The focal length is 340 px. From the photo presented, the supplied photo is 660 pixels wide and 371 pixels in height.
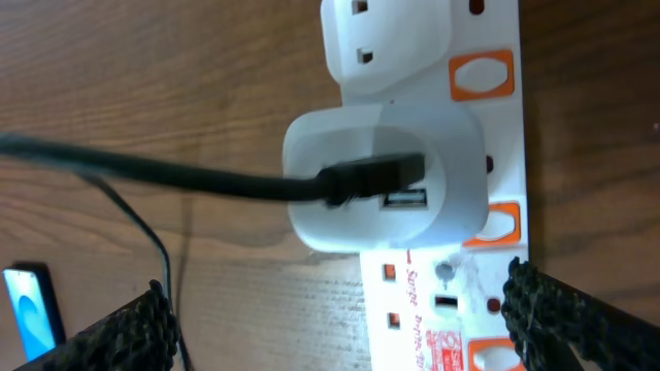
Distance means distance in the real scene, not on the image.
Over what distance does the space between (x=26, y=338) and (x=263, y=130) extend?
379 millimetres

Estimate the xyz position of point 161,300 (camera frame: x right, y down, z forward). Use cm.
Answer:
(-4.3, 3.0, 8.7)

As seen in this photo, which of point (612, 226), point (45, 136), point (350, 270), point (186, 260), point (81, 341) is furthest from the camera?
point (45, 136)

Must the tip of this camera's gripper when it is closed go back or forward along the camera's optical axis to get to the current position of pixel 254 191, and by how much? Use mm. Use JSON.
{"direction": "back", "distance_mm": 37}

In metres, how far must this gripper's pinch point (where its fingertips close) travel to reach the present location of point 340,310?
0.099

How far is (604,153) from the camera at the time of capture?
125mm

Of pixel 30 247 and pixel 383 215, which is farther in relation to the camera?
pixel 30 247

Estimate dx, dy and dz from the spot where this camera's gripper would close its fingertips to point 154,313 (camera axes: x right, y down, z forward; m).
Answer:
(-0.043, -0.002, -0.012)

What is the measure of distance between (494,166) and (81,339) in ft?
0.416

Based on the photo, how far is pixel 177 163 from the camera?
22.5 centimetres

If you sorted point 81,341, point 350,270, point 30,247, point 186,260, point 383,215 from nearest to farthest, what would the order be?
point 81,341, point 383,215, point 350,270, point 186,260, point 30,247

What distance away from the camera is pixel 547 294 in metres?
0.078

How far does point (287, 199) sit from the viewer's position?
0.059 m

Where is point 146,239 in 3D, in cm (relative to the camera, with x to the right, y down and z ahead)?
(-13.4, 4.1, 24.7)

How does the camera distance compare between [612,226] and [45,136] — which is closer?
[612,226]

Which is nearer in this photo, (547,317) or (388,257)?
(547,317)

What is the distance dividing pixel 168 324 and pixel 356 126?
7.6 cm

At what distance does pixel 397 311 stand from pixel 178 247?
0.532ft

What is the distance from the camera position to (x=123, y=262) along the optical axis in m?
0.265

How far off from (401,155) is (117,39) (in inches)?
9.02

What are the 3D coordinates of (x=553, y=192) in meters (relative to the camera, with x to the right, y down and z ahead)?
(0.091, 0.003, 0.134)

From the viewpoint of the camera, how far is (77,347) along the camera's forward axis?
65 mm

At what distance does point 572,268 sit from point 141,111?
0.258 m

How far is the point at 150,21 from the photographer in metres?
0.209

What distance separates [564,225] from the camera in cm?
13.5

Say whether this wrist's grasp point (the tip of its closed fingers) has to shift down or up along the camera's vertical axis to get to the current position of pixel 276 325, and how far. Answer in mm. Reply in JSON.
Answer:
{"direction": "down", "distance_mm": 53}

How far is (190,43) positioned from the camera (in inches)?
7.82
